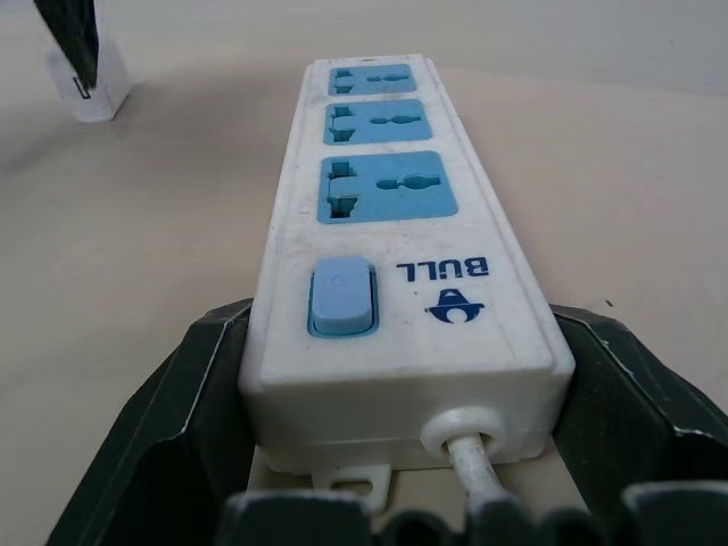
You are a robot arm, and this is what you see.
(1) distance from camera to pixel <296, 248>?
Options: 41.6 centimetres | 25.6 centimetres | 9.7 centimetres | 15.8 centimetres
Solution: 9.7 centimetres
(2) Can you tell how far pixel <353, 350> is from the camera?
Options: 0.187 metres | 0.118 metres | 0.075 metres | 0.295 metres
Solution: 0.075 metres
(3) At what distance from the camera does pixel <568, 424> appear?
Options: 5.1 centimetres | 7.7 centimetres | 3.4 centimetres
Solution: 7.7 centimetres
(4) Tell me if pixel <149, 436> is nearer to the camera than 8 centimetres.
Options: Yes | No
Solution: Yes
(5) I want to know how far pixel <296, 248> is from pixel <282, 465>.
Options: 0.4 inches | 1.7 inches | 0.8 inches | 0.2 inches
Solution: 1.7 inches
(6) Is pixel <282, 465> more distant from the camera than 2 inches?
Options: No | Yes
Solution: Yes
